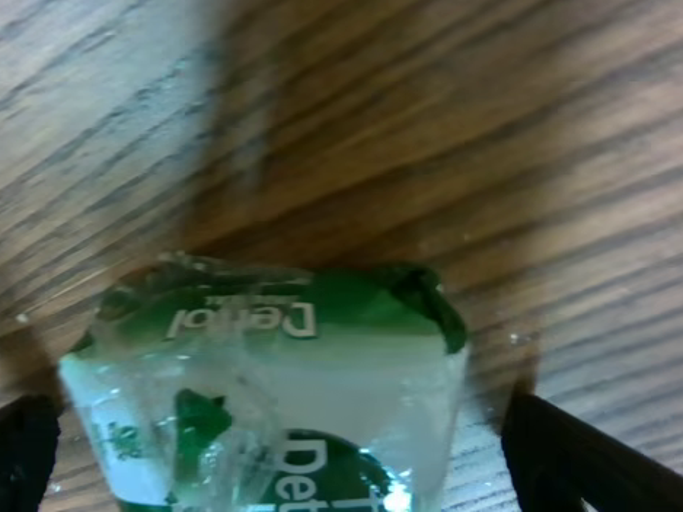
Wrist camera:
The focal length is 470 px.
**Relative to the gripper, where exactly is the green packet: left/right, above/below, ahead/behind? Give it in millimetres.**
1 mm left, 31 mm up and 24 mm back in the gripper frame.

